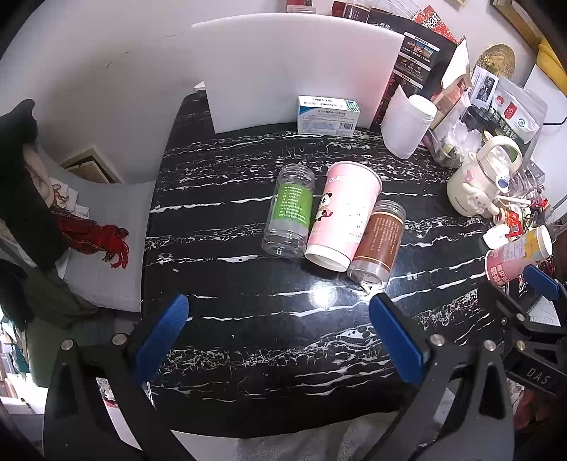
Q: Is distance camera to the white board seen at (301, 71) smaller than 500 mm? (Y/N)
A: Y.
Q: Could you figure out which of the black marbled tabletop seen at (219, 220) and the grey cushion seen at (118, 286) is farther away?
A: The grey cushion.
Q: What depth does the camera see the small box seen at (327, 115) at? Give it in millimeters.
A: 379 mm.
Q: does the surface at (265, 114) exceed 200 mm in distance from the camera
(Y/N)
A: Y.
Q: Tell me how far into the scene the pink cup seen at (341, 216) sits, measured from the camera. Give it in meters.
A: 0.265 m.
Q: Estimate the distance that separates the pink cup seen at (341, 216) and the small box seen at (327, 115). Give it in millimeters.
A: 234 mm.
